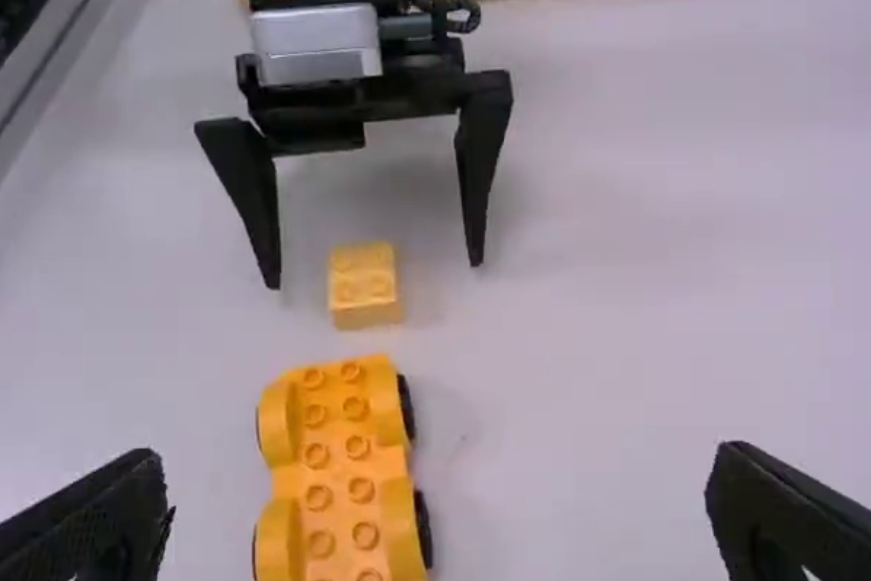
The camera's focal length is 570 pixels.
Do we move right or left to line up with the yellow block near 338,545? Left.
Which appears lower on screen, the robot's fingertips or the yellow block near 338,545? The yellow block near 338,545.
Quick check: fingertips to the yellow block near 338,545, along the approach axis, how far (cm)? 6.6 cm.
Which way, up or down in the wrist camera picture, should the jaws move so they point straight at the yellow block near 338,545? Down.
